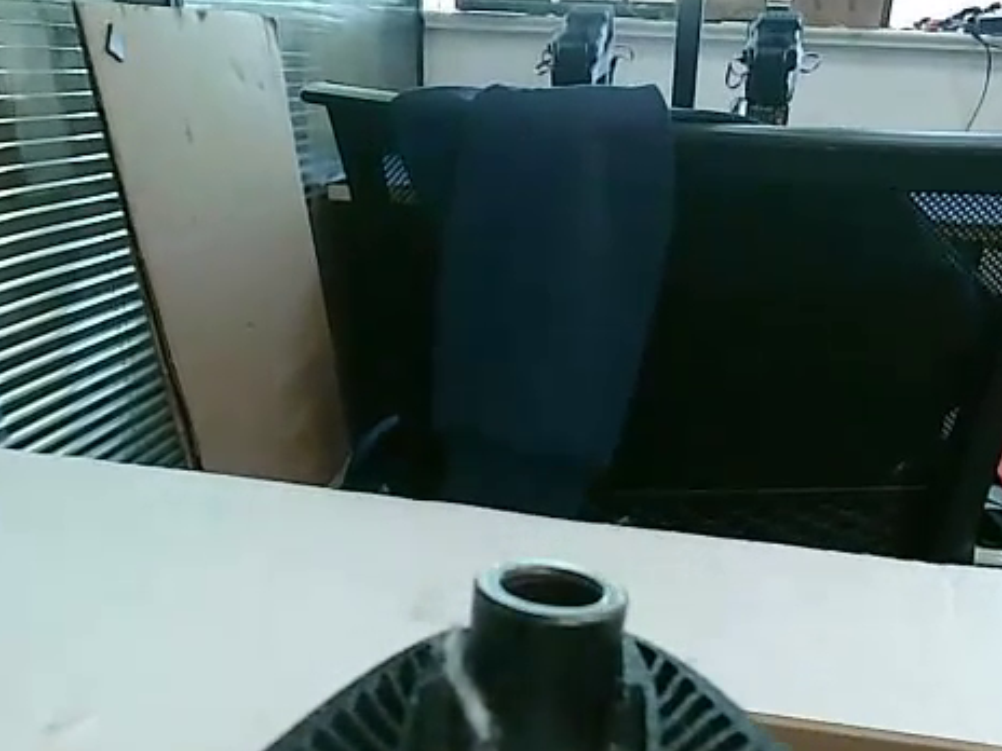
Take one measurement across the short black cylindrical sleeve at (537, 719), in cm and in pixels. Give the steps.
Real span ≈ 2.0 cm
Edge pixels: (462, 716), (615, 723)
Span in the image = sqrt((615 - 462)^2 + (723 - 716)^2) = 153 px
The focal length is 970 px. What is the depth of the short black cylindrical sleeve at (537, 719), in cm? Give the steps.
Depth = focal length * real span / span in the image = 970 * 2.0 / 153 = 12.7 cm
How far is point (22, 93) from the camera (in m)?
1.005
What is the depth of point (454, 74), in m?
1.911
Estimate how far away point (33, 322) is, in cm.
104.9
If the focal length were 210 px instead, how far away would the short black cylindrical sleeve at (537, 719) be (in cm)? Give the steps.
Depth = focal length * real span / span in the image = 210 * 2.0 / 153 = 2.7 cm
